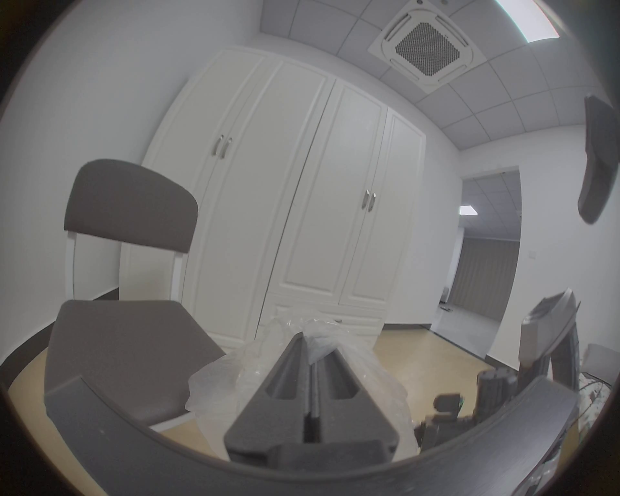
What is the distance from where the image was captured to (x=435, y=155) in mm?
1771

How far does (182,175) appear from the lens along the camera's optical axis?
2.014 ft

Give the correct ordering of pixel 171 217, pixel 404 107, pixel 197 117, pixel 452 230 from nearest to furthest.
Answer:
pixel 171 217 → pixel 197 117 → pixel 404 107 → pixel 452 230

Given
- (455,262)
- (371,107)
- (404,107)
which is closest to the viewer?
(371,107)

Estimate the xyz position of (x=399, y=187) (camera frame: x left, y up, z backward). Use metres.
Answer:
(-0.562, 0.386, -0.941)

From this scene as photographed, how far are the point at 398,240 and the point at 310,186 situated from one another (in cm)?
63.5

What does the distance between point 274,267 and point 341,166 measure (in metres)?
0.62

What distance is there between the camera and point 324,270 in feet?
2.81

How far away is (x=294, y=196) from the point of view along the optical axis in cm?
77.4

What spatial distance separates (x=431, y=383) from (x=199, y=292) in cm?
162.3

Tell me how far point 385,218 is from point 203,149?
1024 millimetres

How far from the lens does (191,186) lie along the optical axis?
2.078ft

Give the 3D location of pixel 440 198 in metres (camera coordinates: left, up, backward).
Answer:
(-1.740, 0.674, -1.837)

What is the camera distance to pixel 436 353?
1.31 m

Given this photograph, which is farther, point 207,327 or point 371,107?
point 371,107

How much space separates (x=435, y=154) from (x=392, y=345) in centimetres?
244.9

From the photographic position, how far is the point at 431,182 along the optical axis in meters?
1.77

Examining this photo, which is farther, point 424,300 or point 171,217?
point 424,300

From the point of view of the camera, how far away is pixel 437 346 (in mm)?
1480

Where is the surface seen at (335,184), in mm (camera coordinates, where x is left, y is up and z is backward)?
(-127, 330, -822)

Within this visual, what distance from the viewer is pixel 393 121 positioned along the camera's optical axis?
886 mm

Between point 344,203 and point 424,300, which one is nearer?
point 344,203

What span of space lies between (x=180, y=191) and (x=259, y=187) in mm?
365
